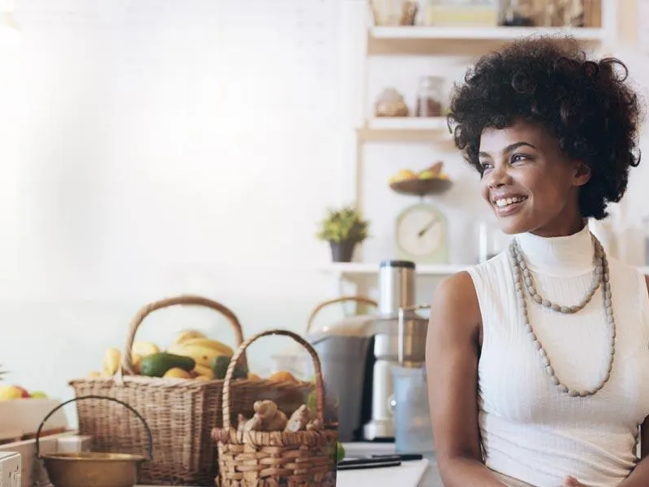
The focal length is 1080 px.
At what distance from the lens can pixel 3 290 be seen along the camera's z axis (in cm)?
371

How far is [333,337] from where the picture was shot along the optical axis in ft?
8.93

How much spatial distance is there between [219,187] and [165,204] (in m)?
0.20

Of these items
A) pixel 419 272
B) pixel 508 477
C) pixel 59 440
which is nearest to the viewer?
pixel 508 477

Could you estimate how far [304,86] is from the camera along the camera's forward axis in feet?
12.3

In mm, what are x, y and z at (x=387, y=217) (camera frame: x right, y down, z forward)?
(208, -85, 3649)

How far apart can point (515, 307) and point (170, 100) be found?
2419mm

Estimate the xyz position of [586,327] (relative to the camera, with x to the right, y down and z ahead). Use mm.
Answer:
(364, 117, 1543)

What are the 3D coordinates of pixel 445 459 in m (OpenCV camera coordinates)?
(0.17, 0.30, 1.52)

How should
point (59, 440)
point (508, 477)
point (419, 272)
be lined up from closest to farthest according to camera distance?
1. point (508, 477)
2. point (59, 440)
3. point (419, 272)

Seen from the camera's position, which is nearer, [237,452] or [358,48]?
[237,452]

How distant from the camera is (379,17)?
361 cm

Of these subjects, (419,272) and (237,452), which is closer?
(237,452)

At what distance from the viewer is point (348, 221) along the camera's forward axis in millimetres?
3448

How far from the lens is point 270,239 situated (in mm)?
3701

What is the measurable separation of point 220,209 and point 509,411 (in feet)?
7.62

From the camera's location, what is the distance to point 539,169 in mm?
1555

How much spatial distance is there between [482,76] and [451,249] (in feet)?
6.55

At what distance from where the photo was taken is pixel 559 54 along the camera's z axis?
1639 mm

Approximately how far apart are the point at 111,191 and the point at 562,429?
249 cm

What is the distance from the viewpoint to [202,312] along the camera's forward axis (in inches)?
144

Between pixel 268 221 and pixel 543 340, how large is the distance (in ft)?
7.36

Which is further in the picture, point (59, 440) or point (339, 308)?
point (339, 308)
